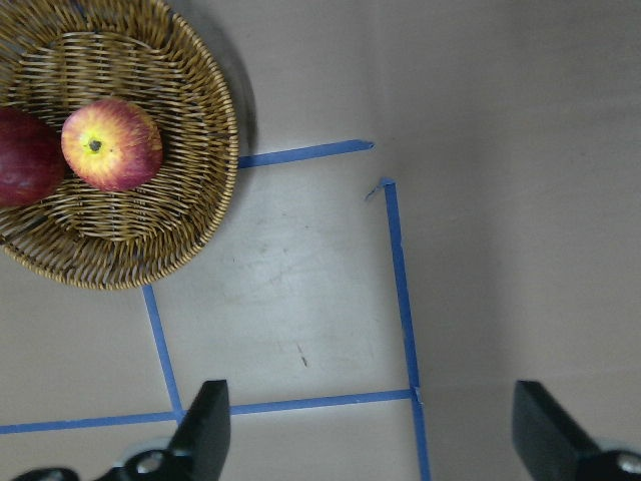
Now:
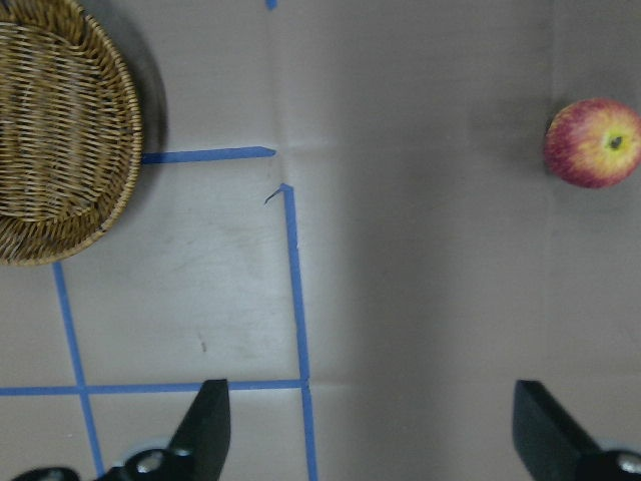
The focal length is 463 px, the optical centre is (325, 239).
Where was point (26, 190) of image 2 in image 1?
[112, 208]
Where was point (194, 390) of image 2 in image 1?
[296, 408]
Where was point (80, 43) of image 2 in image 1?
[162, 46]
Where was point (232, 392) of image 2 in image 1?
[336, 407]
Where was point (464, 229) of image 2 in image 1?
[587, 213]
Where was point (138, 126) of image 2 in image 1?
[234, 129]
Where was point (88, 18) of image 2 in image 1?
[176, 17]
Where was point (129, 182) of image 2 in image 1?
[227, 190]
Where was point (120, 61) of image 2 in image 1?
[211, 61]
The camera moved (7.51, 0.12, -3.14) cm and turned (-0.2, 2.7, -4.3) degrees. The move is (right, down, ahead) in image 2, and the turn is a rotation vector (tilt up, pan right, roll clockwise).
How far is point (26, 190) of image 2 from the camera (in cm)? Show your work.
Same point in image 1: (112, 208)
Lens distortion: small
Corrected for the turn = (112, 208) rotated by (0.2, -2.7, 4.3) degrees = (88, 189)
Parallax in x = 88 − 26 = 62 px
Pixels from centre = 88 − 325 = -237 px
Depth = (focal length × move right − pixels from centre × move ahead) ÷ parallax = (463 × 7.51 − (-237) × (-3.14)) ÷ 62 = (3477.13 − 744.18) ÷ 62 = 2732.95 ÷ 62 = 44.1 cm
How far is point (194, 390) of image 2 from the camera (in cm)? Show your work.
Same point in image 1: (296, 408)
Lens distortion: small
Corrected for the turn = (296, 408) rotated by (0.2, -2.7, 4.3) degrees = (261, 403)
Parallax in x = 261 − 194 = 67 px
Pixels from centre = 261 − 325 = -64 px
Depth = (focal length × move right − pixels from centre × move ahead) ÷ parallax = (463 × 7.51 − (-64) × (-3.14)) ÷ 67 = (3477.13 − 200.96) ÷ 67 = 3276.17 ÷ 67 = 48.9 cm
